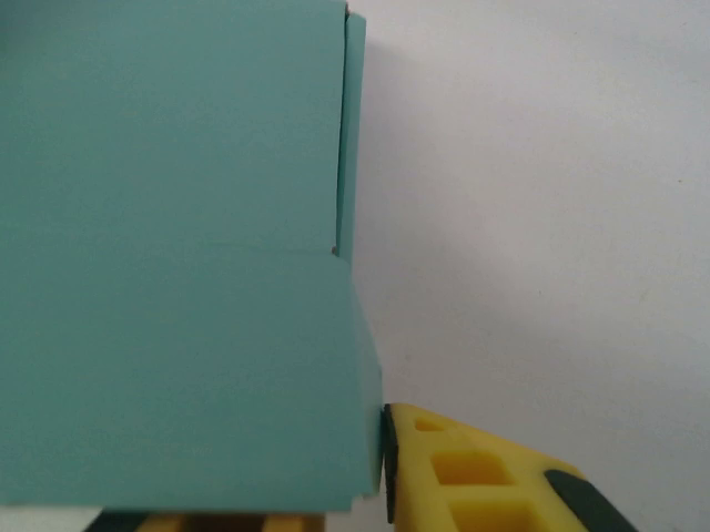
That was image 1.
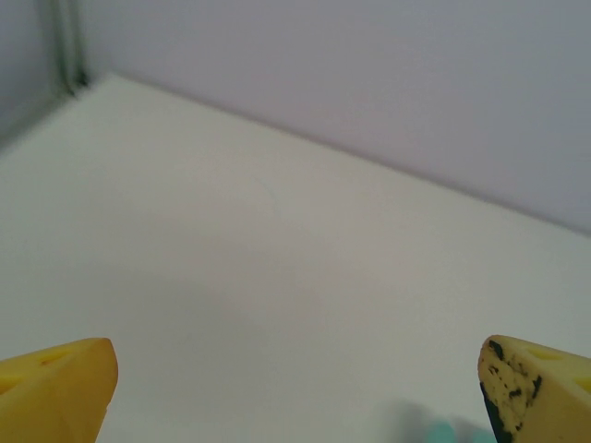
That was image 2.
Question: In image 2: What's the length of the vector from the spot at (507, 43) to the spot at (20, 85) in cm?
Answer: 54.2 cm.

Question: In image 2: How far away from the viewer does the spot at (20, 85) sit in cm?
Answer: 40.8 cm.

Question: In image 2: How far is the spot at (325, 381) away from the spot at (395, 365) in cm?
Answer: 6.6 cm.

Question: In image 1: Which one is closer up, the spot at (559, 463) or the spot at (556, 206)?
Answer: The spot at (559, 463).

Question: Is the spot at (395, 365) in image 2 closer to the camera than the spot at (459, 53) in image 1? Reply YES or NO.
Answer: NO.

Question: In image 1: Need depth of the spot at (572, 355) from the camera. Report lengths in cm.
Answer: 15.0 cm.

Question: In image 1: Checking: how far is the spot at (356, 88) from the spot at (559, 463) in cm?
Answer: 15.1 cm.

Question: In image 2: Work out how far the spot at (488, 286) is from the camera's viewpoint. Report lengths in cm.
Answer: 39.8 cm.

